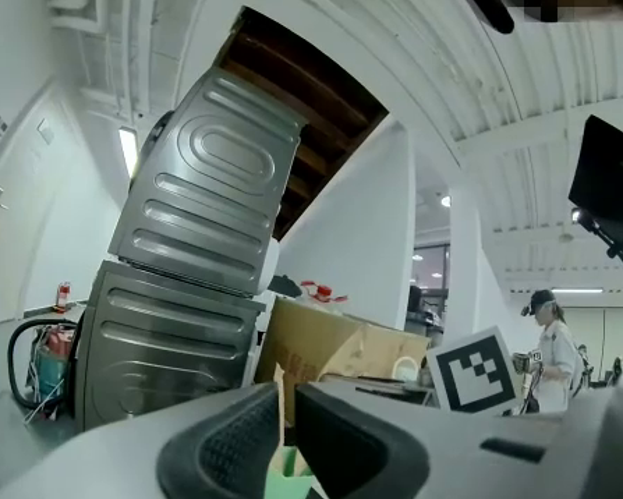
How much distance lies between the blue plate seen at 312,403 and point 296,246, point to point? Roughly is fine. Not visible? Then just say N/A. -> N/A
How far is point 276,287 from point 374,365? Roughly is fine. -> 0.9 metres
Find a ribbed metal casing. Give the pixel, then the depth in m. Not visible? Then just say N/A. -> 197,252, 0.6 metres
